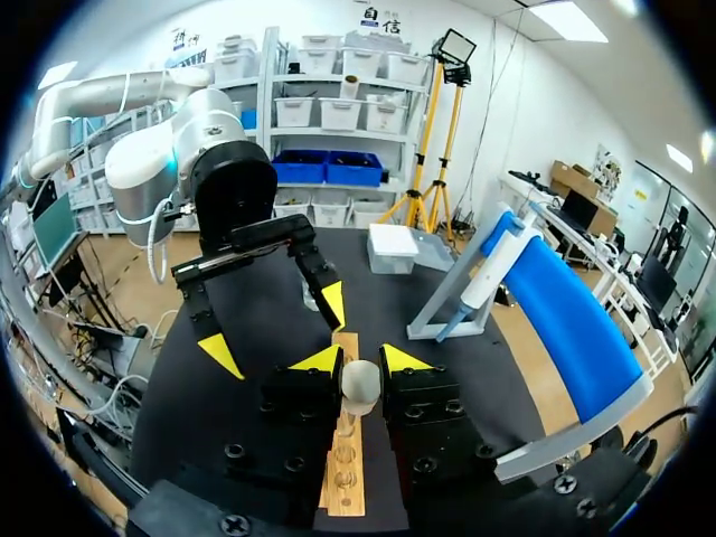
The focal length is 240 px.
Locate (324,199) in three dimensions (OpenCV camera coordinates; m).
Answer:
(-0.345, -0.561, 2.081)

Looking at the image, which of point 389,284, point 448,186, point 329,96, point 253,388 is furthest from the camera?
point 448,186

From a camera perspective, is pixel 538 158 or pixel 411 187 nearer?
pixel 411 187

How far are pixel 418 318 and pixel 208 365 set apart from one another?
1.240ft

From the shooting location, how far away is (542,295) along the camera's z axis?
0.19 metres

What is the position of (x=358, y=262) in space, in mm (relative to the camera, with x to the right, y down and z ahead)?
(-11, 2, 589)

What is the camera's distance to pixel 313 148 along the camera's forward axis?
204.2 centimetres

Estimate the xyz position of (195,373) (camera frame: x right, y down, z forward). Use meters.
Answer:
(-0.281, 0.187, 0.288)

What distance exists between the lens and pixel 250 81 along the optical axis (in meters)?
1.19

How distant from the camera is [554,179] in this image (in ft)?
7.28

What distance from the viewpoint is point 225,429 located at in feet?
0.76

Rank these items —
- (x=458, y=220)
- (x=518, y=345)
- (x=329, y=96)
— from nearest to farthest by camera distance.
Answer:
(x=518, y=345) → (x=329, y=96) → (x=458, y=220)

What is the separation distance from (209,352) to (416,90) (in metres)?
1.84

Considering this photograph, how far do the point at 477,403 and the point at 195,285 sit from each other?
41.7cm

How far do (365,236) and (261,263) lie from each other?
0.30 metres

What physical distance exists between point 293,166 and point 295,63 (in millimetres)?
914

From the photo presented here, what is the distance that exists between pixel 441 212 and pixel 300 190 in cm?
149.8

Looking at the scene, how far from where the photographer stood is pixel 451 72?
1.36m

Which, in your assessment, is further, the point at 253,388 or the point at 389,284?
the point at 389,284

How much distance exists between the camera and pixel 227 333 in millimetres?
369

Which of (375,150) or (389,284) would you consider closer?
(389,284)

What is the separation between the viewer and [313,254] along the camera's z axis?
21.1 centimetres

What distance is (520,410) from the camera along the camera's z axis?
0.28 meters
